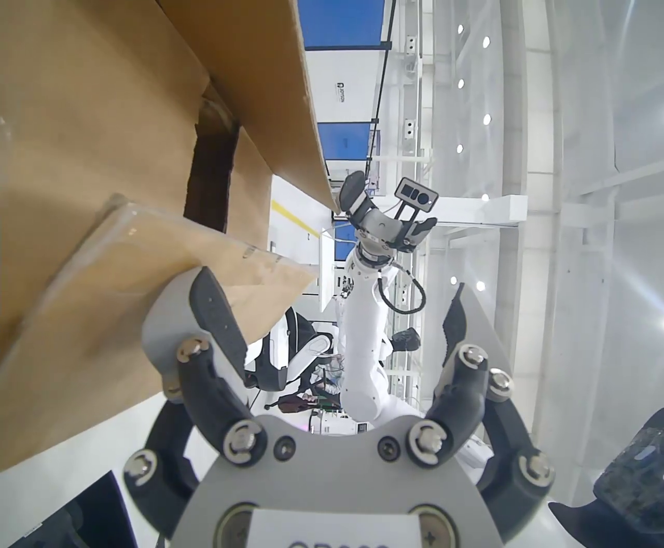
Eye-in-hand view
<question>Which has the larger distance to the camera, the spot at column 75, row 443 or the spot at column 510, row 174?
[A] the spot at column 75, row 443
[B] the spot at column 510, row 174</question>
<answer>B</answer>
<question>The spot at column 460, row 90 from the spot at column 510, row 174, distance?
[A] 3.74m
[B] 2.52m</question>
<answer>B</answer>
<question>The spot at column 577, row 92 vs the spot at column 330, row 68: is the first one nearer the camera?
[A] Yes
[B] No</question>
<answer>B</answer>
